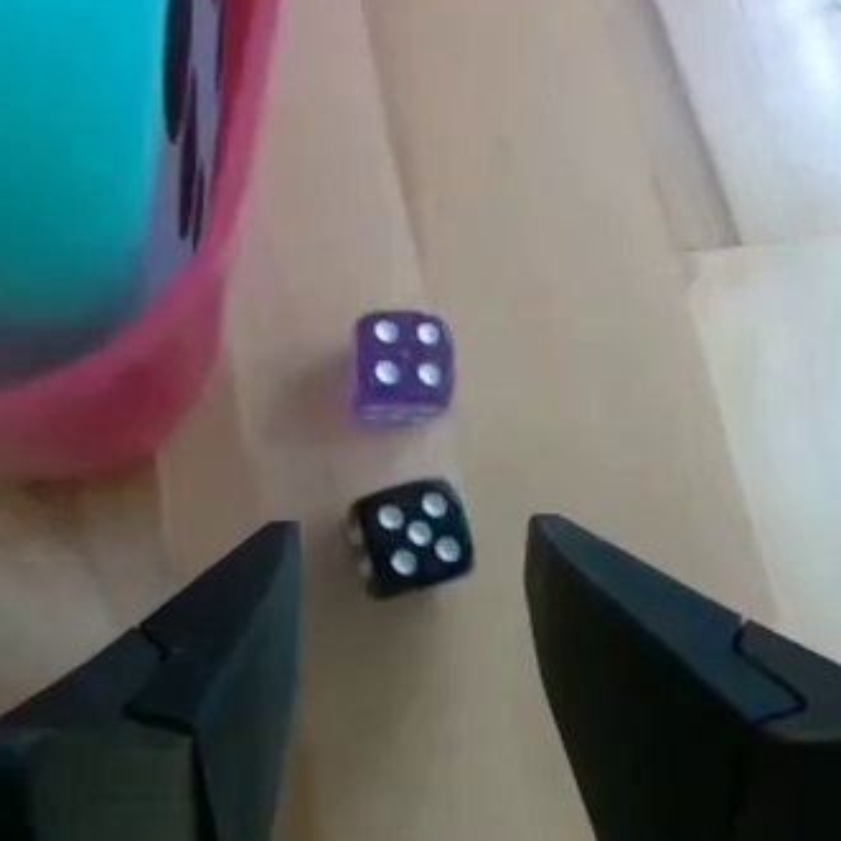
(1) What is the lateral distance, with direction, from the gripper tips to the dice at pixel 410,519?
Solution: left: 3 mm
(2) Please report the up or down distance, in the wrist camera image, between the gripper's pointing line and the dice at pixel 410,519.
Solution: up: 7 mm
